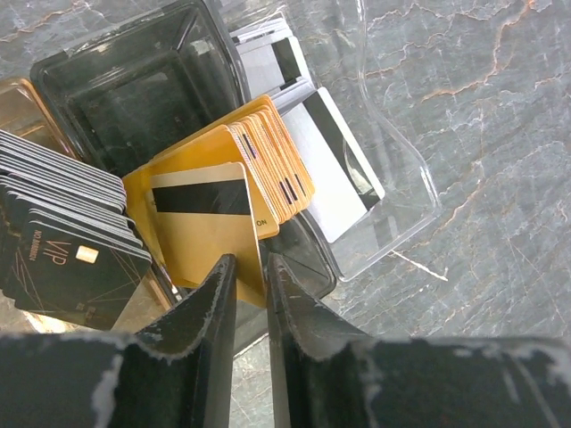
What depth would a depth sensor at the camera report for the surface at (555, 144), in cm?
36.7

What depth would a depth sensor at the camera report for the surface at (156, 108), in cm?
22.3

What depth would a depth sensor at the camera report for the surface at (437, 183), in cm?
31.7

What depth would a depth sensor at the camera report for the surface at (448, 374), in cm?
3.2

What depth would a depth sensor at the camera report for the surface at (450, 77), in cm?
30.9

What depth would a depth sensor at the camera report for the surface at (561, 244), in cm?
38.7

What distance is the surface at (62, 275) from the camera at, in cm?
17.3

